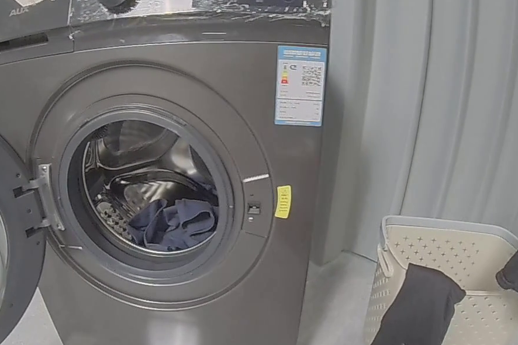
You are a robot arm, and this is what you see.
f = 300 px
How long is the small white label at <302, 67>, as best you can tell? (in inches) Around 4.3 inches.
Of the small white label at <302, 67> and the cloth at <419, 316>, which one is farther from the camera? The cloth.
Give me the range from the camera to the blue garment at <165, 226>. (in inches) Around 28.0 inches.
